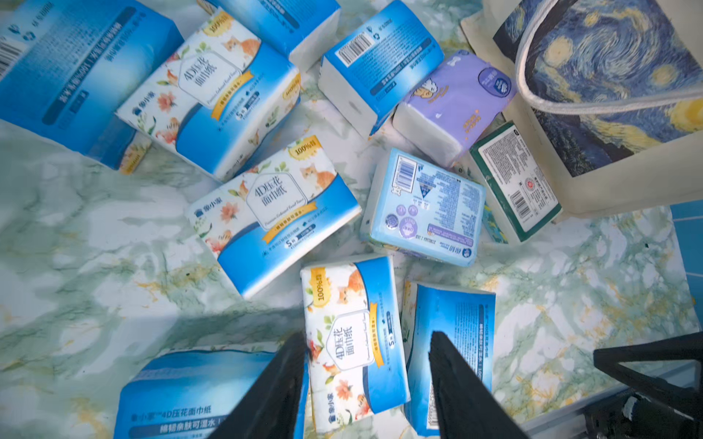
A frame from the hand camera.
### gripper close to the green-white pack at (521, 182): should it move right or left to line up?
right

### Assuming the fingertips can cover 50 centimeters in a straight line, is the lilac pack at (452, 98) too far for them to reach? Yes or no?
no

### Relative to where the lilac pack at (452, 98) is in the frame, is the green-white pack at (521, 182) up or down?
down

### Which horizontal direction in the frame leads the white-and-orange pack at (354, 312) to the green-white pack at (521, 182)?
right

